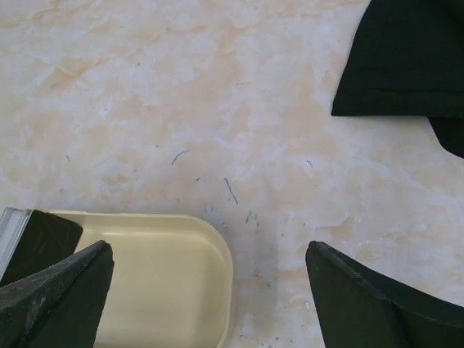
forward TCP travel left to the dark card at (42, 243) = 59 millimeters
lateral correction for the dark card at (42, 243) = Left
